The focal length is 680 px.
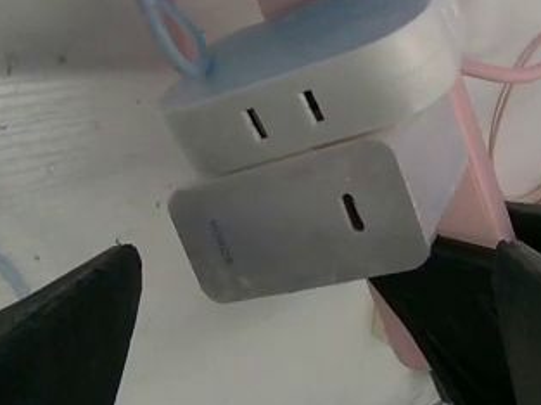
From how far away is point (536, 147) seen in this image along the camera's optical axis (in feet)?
1.436

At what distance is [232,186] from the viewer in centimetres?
14.3

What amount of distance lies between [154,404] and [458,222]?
0.570 ft

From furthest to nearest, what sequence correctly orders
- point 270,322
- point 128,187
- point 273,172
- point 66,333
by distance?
point 270,322 > point 128,187 > point 273,172 > point 66,333

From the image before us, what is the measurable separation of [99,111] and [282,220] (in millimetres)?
116

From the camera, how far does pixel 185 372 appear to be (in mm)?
308

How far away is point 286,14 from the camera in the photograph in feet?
0.543

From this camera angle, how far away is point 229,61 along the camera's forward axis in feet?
0.490

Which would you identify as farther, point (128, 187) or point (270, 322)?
point (270, 322)

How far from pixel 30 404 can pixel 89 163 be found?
146 millimetres

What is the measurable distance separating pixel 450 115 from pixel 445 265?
0.143 feet

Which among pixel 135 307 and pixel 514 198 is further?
pixel 514 198

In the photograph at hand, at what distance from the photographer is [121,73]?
0.766ft

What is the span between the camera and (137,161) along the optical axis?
0.822 ft

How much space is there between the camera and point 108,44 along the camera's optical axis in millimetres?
226

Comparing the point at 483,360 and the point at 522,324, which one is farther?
the point at 483,360

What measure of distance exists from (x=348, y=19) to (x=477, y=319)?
0.092m

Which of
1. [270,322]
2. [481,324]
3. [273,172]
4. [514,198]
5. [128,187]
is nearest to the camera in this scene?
[273,172]

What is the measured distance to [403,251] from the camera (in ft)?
0.437

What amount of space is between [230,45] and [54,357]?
82 millimetres

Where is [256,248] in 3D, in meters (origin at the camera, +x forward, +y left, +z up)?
(0.146, 0.003, -0.009)

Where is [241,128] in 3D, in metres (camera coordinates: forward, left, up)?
(0.136, 0.006, 0.015)

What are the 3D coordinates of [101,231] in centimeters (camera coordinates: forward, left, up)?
(25.3, 6.0, -1.0)
